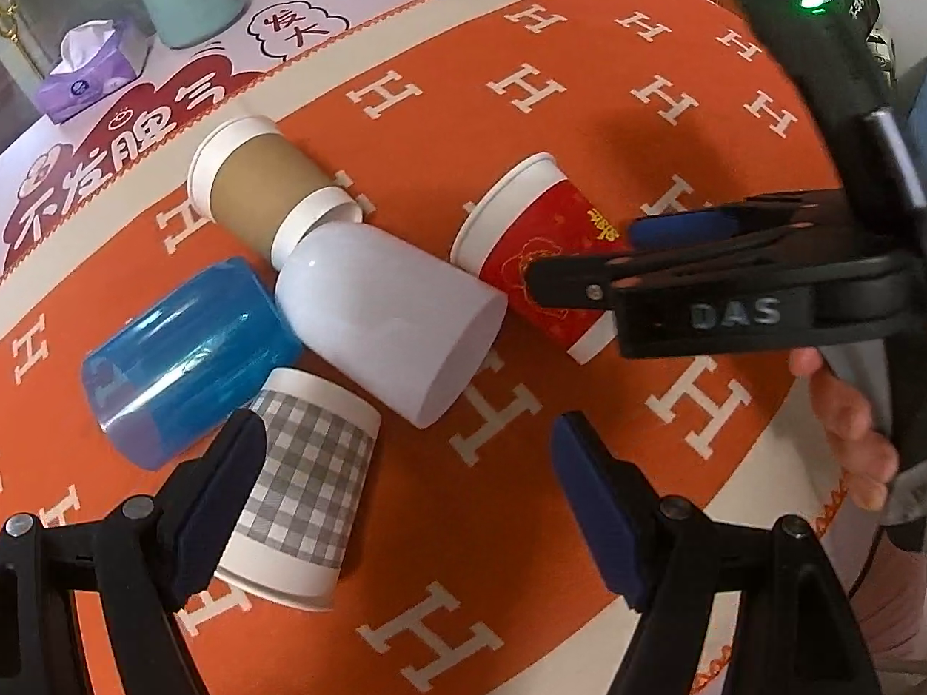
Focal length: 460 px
If the brown cup at column 251, row 179 and the grey checked paper cup at column 283, row 554 swapped places, would the brown cup at column 251, row 179 look smaller to the camera afterward? Answer in JSON.
Answer:
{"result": "no"}
Which side should I shove the brown cup at column 251, row 179 from, right or left, so it slides out of the frame across the more distant side edge? Answer in JSON.
Answer:
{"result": "left"}
Is the grey checked paper cup at column 283, row 554 most distant from the left or right edge of the photo? Answer in JSON.
Answer:
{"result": "right"}
If this image were mirrored left-to-right, would the red cup at column 531, row 216 then be to the right or left of the grey checked paper cup at column 283, row 554? Answer in JSON.
Answer:
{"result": "left"}
Suppose a sound pulse were emitted from the camera. Which would it hit sooner, the grey checked paper cup at column 283, row 554 or the brown cup at column 251, row 179? Answer in JSON.
Answer:
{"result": "the grey checked paper cup"}
Sweeping the red cup at column 531, row 216 closer to the brown cup at column 251, row 179: fingers go on which side of the red cup at column 531, row 216, left or right, in the camera view? Answer in JSON.
Answer:
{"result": "right"}
